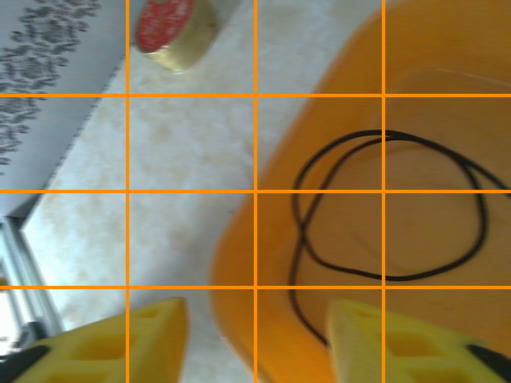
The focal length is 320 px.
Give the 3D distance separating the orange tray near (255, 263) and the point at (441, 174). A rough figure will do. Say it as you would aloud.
Fourteen centimetres

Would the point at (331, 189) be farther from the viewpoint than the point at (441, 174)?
Yes

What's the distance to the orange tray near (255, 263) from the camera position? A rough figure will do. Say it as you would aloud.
Twenty-three centimetres

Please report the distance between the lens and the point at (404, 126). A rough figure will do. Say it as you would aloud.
Twenty-three centimetres

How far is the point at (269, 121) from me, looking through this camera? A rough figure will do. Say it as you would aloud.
Twenty-nine centimetres

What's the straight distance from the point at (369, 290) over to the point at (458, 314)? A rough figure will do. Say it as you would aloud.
Five centimetres

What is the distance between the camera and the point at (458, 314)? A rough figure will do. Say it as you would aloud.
Eighteen centimetres

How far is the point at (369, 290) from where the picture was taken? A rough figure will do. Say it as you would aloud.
Twenty-one centimetres

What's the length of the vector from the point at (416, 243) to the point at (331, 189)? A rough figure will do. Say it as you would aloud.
Seven centimetres

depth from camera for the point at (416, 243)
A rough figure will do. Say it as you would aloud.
Twenty centimetres

